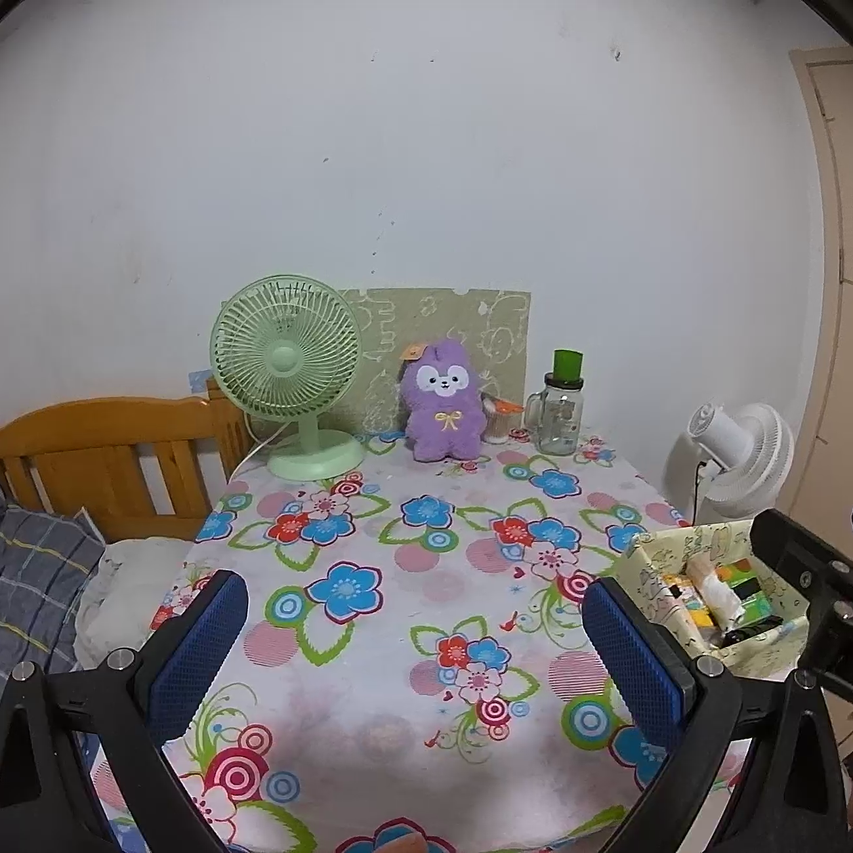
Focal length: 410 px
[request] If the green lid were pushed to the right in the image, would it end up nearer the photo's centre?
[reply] no
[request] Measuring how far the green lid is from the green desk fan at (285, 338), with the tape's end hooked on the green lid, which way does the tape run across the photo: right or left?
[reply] left
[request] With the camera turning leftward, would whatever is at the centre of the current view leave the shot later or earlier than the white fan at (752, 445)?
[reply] later
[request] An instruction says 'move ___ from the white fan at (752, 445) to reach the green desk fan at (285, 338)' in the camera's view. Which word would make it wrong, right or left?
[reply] right
